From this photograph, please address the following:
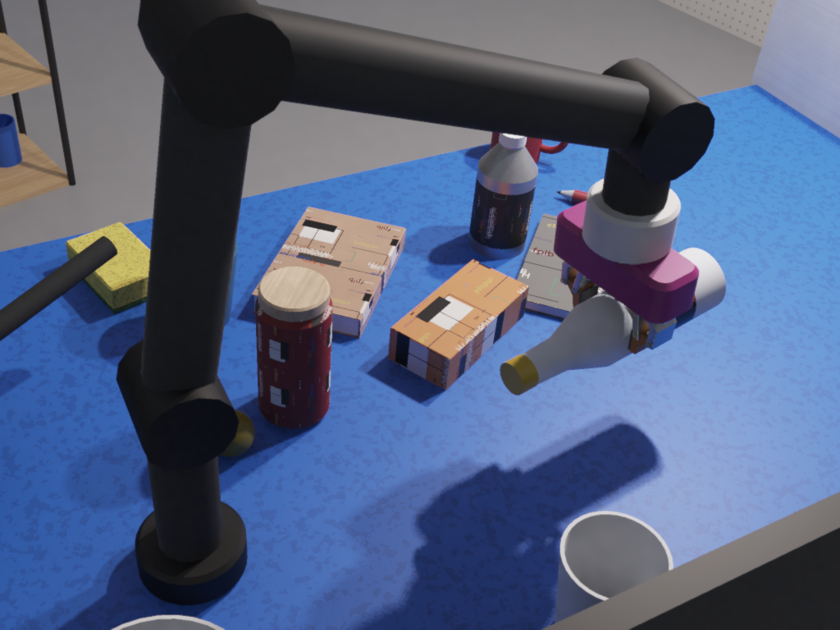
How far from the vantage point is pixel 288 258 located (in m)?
1.12

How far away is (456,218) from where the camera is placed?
1.25 m

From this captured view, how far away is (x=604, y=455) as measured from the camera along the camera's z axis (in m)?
0.97

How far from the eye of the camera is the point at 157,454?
69.3 cm

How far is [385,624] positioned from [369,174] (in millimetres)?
659

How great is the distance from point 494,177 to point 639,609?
0.66 m

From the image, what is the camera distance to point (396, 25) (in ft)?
10.28

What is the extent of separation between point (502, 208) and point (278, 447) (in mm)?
387

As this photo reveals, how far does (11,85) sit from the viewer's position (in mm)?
2124

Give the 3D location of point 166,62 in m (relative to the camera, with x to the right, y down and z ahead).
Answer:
(-0.134, -0.133, 0.540)

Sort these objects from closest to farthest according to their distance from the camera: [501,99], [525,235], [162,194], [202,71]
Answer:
[202,71]
[162,194]
[501,99]
[525,235]

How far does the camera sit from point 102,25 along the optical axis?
2976 millimetres

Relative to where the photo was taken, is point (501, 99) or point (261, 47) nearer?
point (261, 47)

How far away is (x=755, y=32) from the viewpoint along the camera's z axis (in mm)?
3212

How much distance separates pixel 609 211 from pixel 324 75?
0.990ft

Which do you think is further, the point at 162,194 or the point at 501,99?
the point at 501,99

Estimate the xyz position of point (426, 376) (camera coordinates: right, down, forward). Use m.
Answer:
(0.007, 0.061, 1.025)
